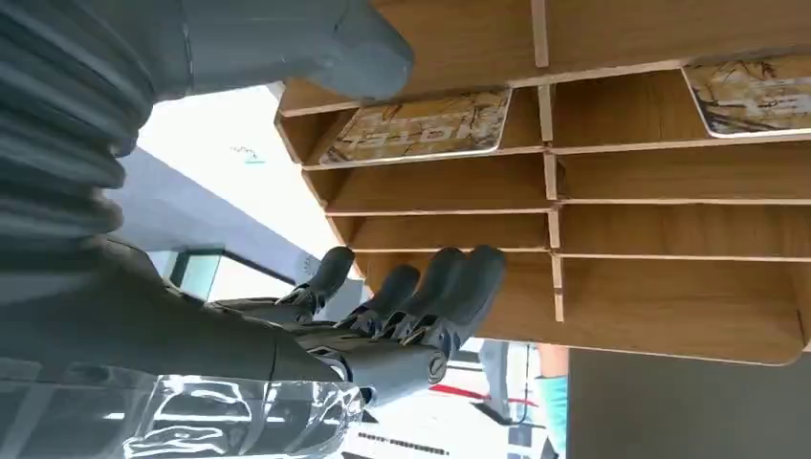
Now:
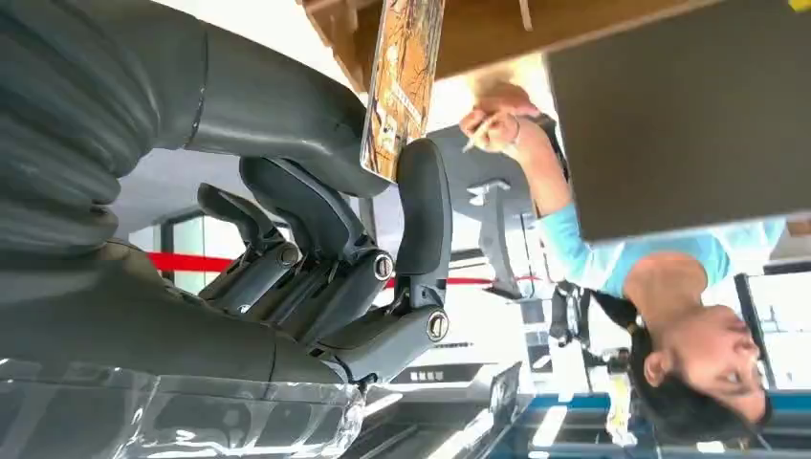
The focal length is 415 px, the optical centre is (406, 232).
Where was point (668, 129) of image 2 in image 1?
[674, 431]
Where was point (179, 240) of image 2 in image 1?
[191, 271]
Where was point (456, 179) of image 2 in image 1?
hidden
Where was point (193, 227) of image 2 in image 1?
[208, 263]
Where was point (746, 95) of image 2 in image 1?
[759, 423]
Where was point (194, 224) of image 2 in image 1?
[210, 261]
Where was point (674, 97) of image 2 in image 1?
[686, 395]
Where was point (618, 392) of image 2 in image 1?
out of view
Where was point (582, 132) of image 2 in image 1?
[589, 400]
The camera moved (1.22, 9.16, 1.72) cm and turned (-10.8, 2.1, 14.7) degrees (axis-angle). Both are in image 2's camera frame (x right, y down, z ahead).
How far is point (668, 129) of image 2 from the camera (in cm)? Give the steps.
Match in image 1: (674, 431)
Lens distortion: small
With the camera's turn undone = (674, 431) rotated by (10.8, -2.1, -14.7) degrees = (669, 274)
Shift in y = 274 − 129 = 145 px
Pixels from centre = 274 − 232 = 42 px
Depth = (focal length × move down − pixels from centre × move ahead) ÷ shift = (415 × 9.16 − 42 × 1.72) ÷ 145 = (3801.4 − 72.24) ÷ 145 = 3729.16 ÷ 145 = 25.7 cm
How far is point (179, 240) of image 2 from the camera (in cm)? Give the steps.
Match in image 1: (191, 271)
Lens distortion: small
With the camera's turn undone = (191, 271) rotated by (10.8, -2.1, -14.7) degrees = (181, 249)
Shift in y = 249 − 240 = 9 px, too small to triangulate
Depth by eye ≈ 349.8 cm
